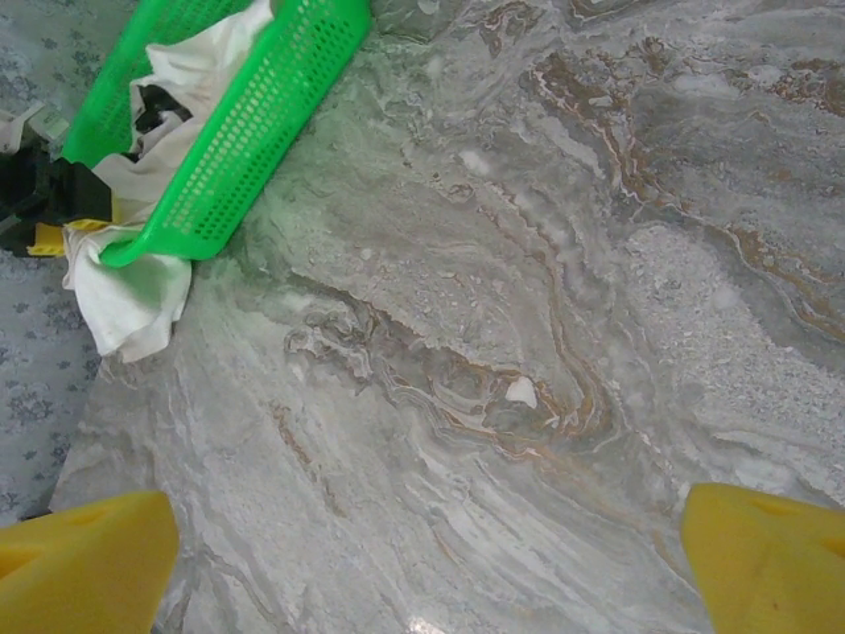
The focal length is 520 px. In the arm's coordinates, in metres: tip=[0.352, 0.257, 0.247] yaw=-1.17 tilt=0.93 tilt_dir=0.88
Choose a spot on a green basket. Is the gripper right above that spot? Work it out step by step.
Green basket: pixel (251, 120)
Going straight down, the gripper lands at: (653, 503)
Error right in the image ≈ -0.264 m
Error up in the image ≈ 0.320 m
Image right, in the arm's axes = (cos(yaw), sin(yaw)) = (cos(-1.17), sin(-1.17)) = (0.390, -0.921)
Image up, in the arm's axes = (-sin(yaw), cos(yaw)) = (0.921, 0.390)
Move = error right × image right + error up × image up = -0.264 × (0.390, -0.921) + 0.320 × (0.921, 0.390) = (0.192, 0.368) m
New position = tip + move = (0.352, 0.257) + (0.192, 0.368) = (0.544, 0.625) m
Distance to move = √(0.192² + 0.368²) = 0.415 m
Lined up (within 0.02 m)? 0.415 ≥ 0.02, so no
